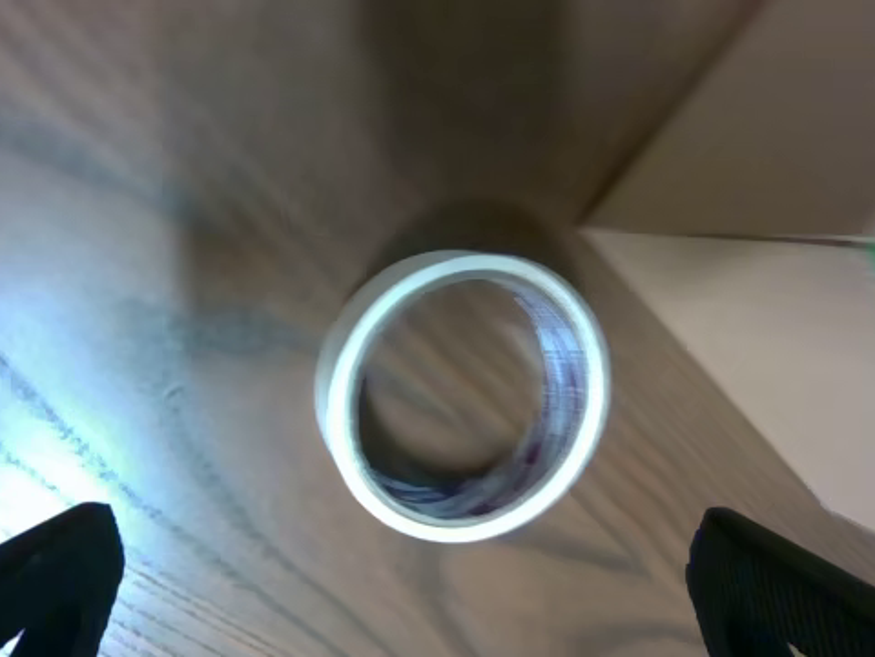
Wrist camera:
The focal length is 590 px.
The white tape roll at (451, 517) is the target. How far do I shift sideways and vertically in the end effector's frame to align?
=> Aligning the claw with the white tape roll at (451, 517) in the gripper's frame takes 17 millimetres right and 70 millimetres down.
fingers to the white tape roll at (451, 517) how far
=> Around 106 millimetres to the white tape roll at (451, 517).
